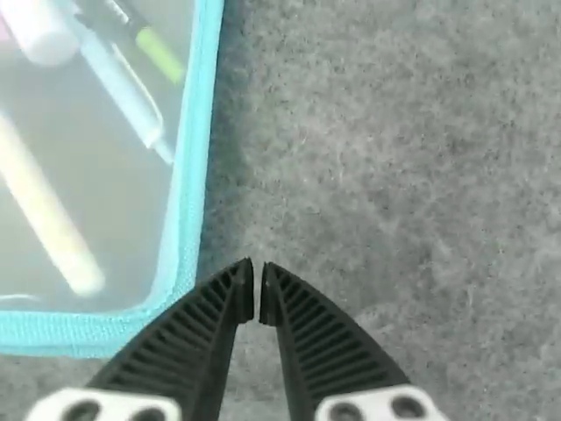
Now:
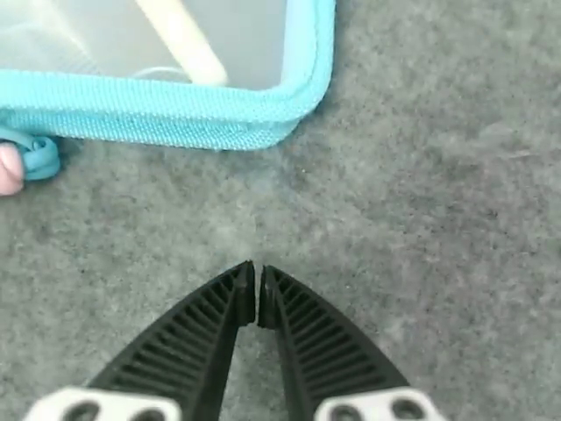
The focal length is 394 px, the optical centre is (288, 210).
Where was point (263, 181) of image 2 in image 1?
hidden
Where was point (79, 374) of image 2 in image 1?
out of view
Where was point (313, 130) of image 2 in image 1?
hidden
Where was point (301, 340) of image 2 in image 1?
on the gripper
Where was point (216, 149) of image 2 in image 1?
hidden
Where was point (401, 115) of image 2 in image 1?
hidden
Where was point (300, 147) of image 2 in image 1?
hidden
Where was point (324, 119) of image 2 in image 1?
hidden
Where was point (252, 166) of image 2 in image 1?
hidden
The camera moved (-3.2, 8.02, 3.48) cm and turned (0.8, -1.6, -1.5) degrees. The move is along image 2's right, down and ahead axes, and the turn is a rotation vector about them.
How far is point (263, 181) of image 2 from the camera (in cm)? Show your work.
Match in image 1: hidden, so can't triangulate
Estimated depth ~ 14.0 cm
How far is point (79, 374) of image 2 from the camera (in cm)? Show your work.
Match in image 1: out of view, so can't triangulate
Estimated depth ~ 12.9 cm
